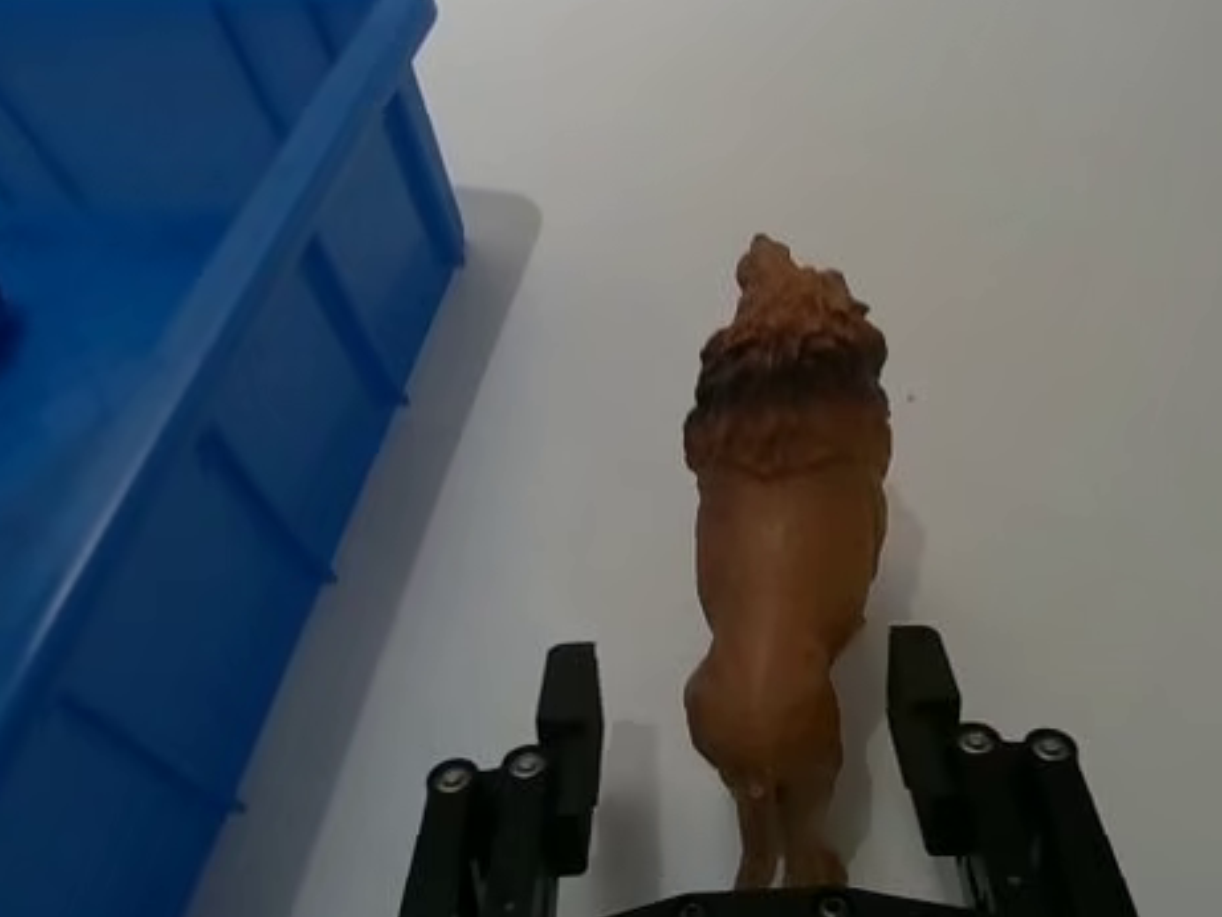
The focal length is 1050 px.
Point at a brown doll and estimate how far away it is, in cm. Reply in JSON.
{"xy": [785, 430], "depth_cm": 16.0}
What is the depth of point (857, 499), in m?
0.16
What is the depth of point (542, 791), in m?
0.14
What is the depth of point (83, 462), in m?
0.24
